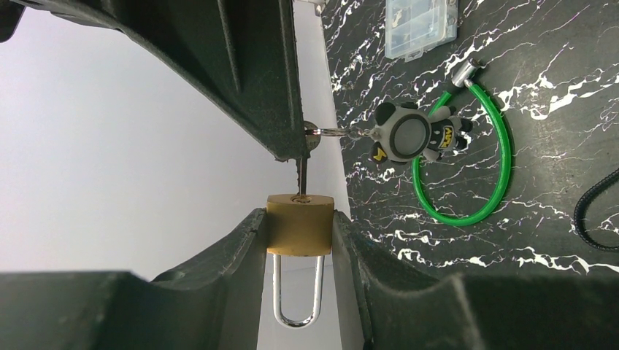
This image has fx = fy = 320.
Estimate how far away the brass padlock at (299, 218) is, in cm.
14.2
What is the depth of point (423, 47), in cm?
52.9
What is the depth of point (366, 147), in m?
0.747
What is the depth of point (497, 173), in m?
0.451
